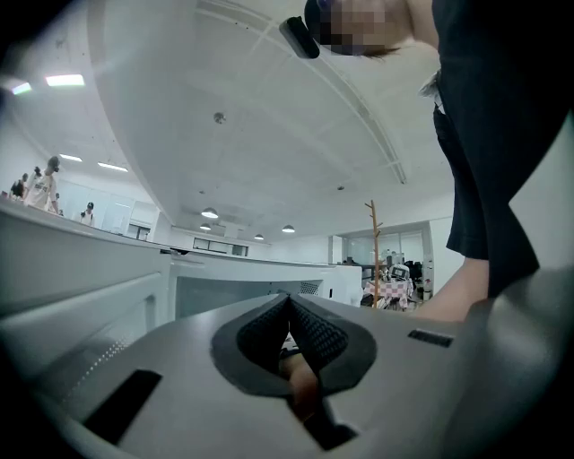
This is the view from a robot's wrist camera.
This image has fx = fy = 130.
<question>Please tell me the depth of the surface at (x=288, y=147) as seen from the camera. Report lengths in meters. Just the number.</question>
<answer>2.93</answer>
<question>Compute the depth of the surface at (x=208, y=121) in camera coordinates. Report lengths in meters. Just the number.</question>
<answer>2.12</answer>
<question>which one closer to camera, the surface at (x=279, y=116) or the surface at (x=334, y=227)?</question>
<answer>surface at (x=279, y=116)</answer>
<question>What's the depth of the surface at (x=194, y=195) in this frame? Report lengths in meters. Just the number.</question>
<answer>4.66</answer>
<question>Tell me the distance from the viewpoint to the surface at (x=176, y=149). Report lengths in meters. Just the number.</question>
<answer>2.40</answer>
